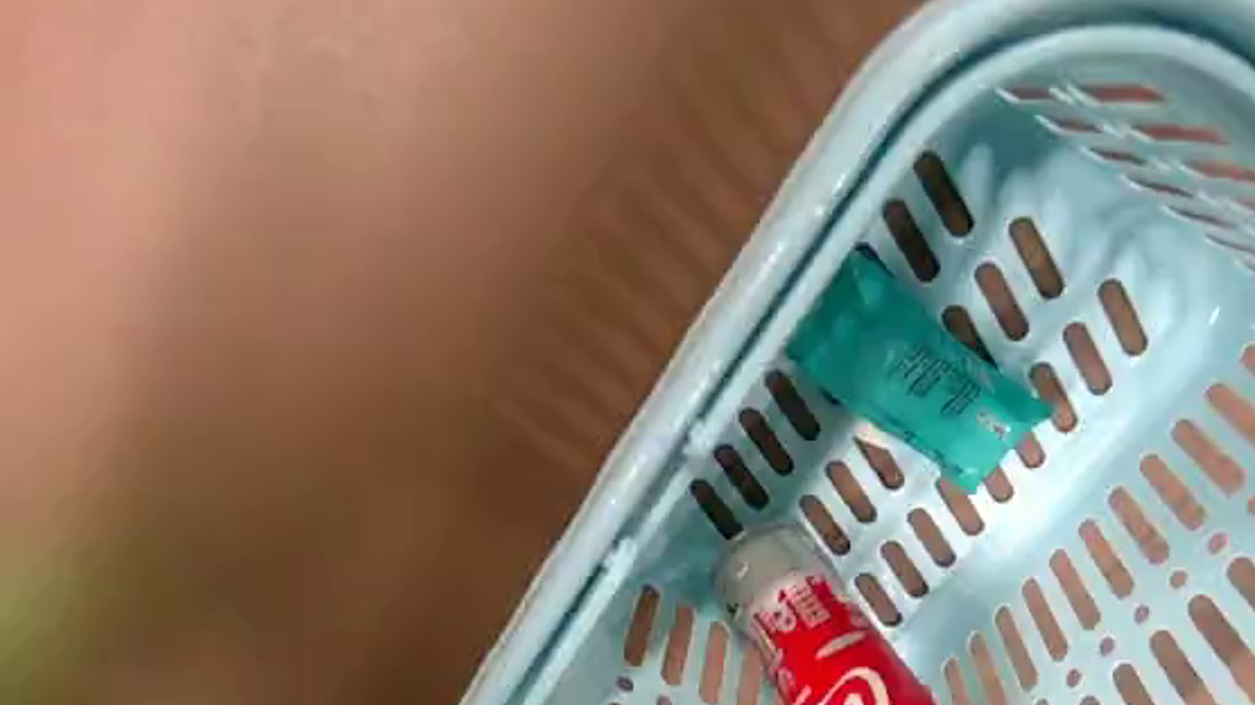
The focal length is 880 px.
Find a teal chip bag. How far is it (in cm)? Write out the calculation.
Location: (867, 346)
Opposite edges: (873, 421), (948, 334)
Size in pixels = √((948 - 873)² + (421 - 334)²) = 115 px
True size ≈ 4.7 cm
Depth = focal length · true size / size in pixels = 880 · 4.7 / 115 = 36.0 cm
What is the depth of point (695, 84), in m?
0.34
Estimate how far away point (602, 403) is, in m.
0.41
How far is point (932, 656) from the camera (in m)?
0.44
